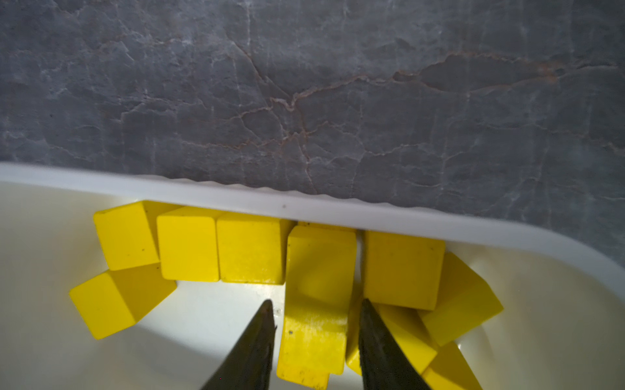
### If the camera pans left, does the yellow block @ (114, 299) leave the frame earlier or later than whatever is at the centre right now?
later

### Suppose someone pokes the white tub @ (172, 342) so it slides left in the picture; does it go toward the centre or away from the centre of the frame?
away from the centre

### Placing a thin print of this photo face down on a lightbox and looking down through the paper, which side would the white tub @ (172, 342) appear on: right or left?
right

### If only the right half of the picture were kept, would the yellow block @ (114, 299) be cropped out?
yes

